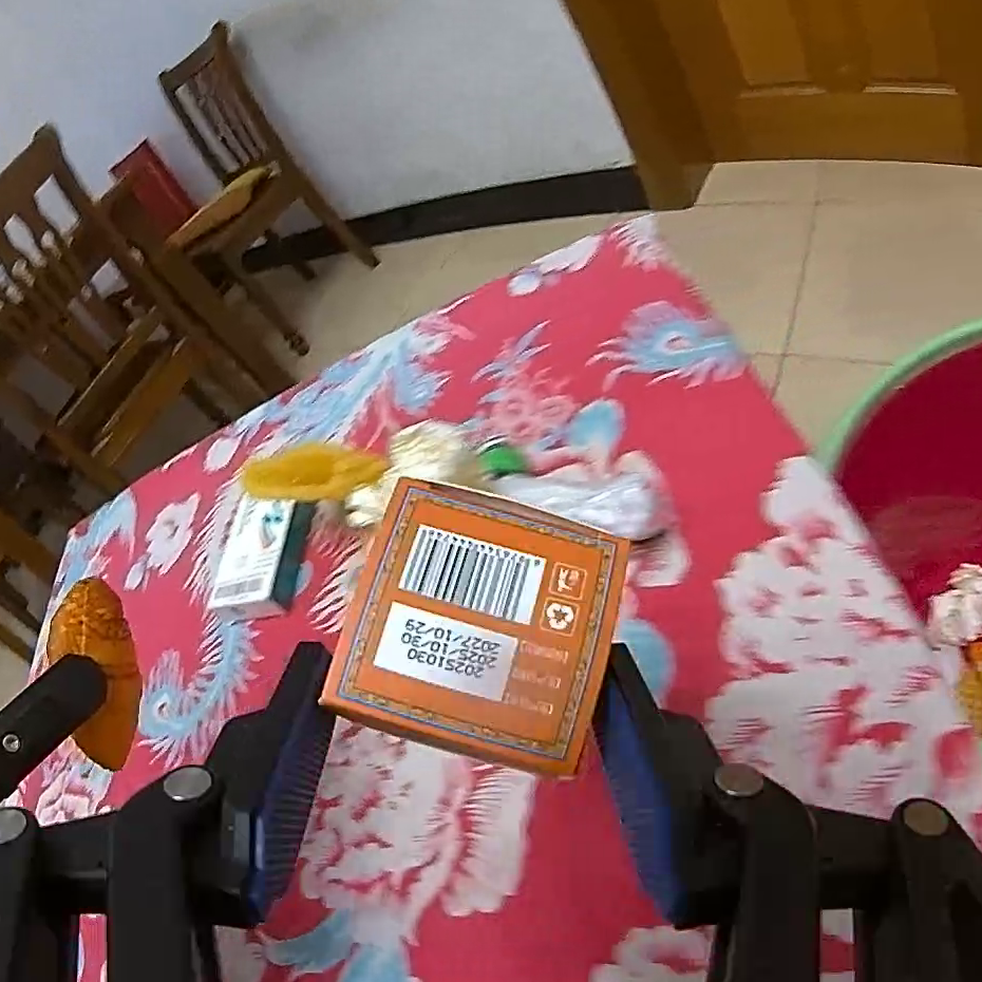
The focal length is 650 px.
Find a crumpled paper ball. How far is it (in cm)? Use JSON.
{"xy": [967, 601], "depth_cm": 35.4}
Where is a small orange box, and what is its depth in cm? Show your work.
Position in the image: (485, 623)
Edge pixels: (353, 590), (606, 662)
Apparent size = √((606 - 353)² + (662 - 590)²) = 263 px
Physical size ≈ 4.4 cm
Distance from the camera = focal length × physical size / apparent size = 650 × 4.4 / 263 = 10.9 cm
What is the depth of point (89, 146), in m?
2.145
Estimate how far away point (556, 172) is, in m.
1.466
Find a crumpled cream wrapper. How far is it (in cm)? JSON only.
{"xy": [430, 449], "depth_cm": 26.6}
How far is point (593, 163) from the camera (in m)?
1.389
